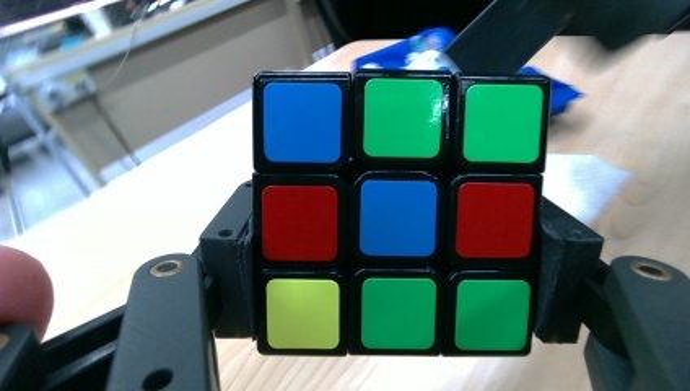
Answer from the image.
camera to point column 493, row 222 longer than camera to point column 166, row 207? no
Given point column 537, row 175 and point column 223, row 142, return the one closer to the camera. point column 537, row 175
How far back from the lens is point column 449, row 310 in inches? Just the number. 2.8
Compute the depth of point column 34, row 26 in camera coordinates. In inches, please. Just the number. 53.9
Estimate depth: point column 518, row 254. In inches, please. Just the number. 2.8
